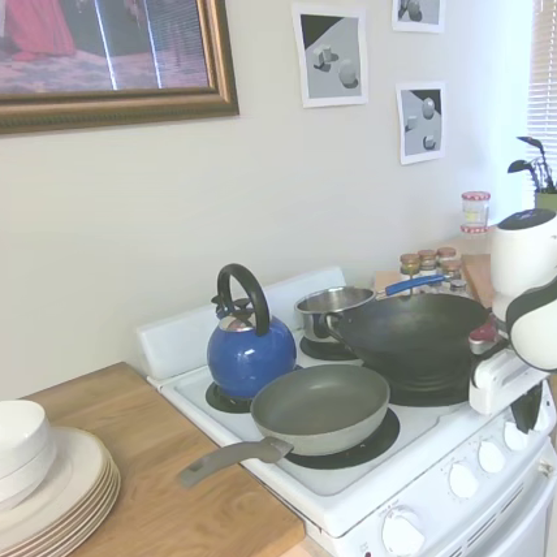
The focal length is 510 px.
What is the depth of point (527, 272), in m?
0.603
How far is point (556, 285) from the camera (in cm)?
49.3
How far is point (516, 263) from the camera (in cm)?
60.3
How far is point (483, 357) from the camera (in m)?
0.653
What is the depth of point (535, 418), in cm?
76.8
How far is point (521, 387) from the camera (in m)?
0.700
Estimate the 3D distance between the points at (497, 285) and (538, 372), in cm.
15.9
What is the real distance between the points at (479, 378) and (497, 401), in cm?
4.7
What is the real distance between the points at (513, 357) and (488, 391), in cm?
5.6
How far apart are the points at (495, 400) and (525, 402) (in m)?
0.087
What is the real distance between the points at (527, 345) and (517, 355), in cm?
14.8
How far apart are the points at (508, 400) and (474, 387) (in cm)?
5.5
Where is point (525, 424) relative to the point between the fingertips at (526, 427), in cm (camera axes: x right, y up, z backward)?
-0.9, 0.8, 1.9
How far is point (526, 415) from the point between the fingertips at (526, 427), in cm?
4.4
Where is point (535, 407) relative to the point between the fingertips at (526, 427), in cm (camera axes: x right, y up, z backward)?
0.4, 3.5, 2.7
